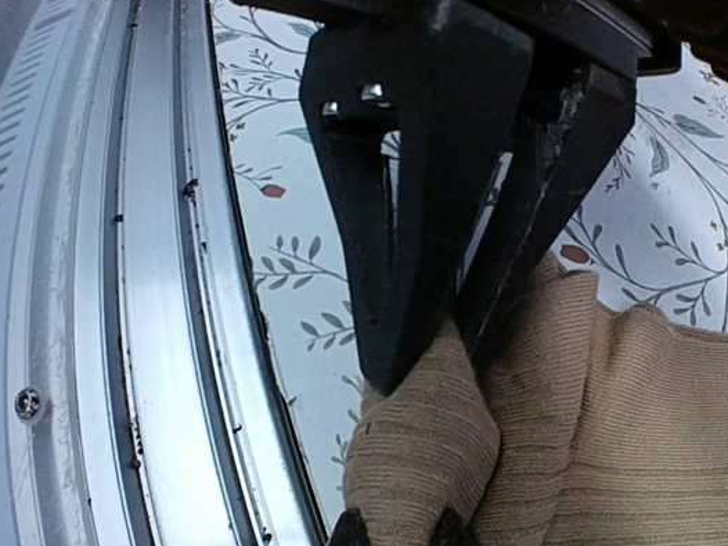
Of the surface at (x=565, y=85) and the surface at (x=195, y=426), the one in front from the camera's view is the surface at (x=565, y=85).
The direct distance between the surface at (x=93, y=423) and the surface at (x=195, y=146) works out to 0.108 meters.
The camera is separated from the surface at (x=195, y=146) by 0.172 meters.
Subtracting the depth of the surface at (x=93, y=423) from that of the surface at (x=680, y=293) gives 0.021 meters.
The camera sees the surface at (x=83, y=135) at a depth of 0.176 meters.
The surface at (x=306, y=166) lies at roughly 0.164 meters from the camera.
